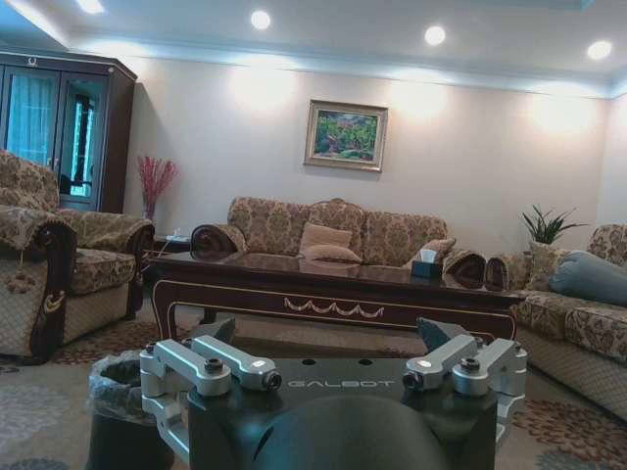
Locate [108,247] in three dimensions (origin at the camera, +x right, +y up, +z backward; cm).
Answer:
(-121.6, -5.9, -233.0)

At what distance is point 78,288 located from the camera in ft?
6.04

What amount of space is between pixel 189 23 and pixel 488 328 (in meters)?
3.62

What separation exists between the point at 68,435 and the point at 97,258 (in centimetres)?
100.0

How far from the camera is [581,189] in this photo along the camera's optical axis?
3.80 meters

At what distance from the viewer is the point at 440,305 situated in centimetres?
174.3

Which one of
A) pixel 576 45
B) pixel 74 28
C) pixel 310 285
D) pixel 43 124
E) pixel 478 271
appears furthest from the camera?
pixel 74 28

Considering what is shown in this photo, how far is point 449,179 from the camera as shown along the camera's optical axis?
151.24 inches

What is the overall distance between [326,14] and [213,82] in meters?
1.34

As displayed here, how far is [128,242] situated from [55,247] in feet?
2.24

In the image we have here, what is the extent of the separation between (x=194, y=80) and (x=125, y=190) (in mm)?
1325

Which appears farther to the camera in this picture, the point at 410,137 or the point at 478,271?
the point at 410,137

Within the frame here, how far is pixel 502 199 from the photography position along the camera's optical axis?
382.6 centimetres

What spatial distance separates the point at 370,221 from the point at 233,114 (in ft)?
5.79

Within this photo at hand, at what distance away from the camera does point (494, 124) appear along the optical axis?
382.6 centimetres

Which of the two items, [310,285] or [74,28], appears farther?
[74,28]

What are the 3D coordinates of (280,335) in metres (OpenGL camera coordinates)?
(-0.177, -0.640, -2.511)

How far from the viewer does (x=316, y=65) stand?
386.0cm

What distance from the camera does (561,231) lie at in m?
3.71

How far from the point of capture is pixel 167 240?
306.9 cm

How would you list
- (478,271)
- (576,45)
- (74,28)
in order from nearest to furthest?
(478,271) → (576,45) → (74,28)

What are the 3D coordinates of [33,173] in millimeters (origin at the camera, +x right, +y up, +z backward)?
(-1683, 393, -2340)
